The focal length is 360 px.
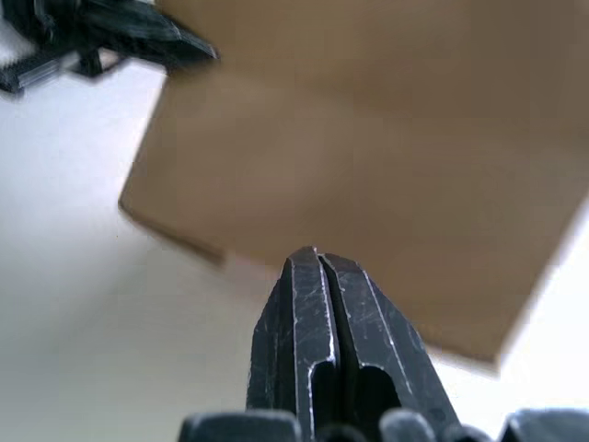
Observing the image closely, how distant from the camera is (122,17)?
0.552ft

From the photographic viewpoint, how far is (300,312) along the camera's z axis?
65 mm

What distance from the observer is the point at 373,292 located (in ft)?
0.23

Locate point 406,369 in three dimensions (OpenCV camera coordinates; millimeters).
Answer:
(19, 24, 58)

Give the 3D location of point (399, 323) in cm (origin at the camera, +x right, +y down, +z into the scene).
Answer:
(2.0, 1.9, 6.6)

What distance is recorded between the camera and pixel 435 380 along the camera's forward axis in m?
0.06

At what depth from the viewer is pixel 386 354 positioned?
0.194 ft

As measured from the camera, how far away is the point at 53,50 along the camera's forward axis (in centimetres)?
17.7

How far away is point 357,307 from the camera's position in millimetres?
66

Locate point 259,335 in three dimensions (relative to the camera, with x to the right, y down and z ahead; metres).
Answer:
(-0.006, 0.021, 0.067)

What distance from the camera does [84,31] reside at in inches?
6.98

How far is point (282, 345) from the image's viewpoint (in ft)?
0.20
